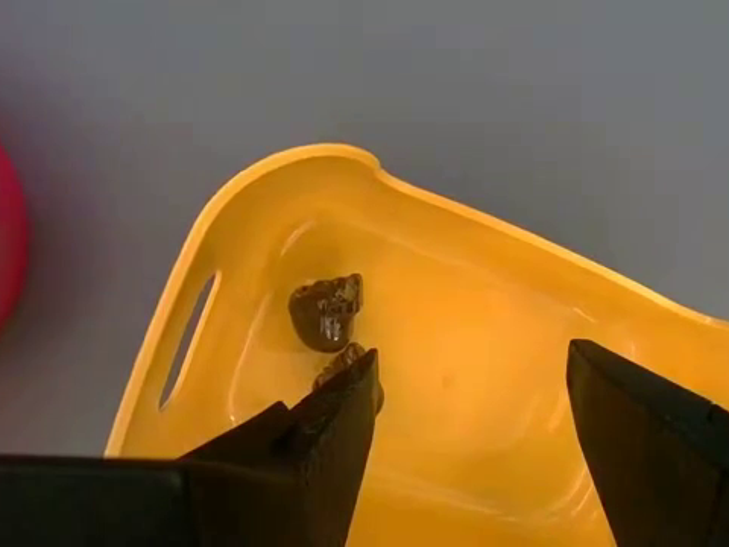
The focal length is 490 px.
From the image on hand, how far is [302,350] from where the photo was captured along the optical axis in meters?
0.154

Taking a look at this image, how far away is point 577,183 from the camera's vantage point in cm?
16.0

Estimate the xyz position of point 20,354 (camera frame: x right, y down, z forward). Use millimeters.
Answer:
(-100, 24, 153)

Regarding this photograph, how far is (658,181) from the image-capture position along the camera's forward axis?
16.3 cm

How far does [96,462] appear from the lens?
0.038 meters

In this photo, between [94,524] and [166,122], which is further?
[166,122]

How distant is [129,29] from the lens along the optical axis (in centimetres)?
14.3

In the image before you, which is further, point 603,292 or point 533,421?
point 533,421

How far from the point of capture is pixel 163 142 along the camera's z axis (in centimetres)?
14.8

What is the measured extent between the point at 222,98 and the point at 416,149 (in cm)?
5.9

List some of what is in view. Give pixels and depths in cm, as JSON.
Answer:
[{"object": "orange-yellow tray", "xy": [533, 350], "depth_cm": 16.4}]

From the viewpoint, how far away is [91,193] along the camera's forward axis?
14.8 centimetres

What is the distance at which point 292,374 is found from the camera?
0.155 m

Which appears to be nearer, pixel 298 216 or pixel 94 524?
pixel 94 524

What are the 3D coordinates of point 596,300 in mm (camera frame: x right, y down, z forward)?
(74, 8, 150)

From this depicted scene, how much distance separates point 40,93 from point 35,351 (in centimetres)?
7.3

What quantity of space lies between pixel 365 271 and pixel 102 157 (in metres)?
0.081
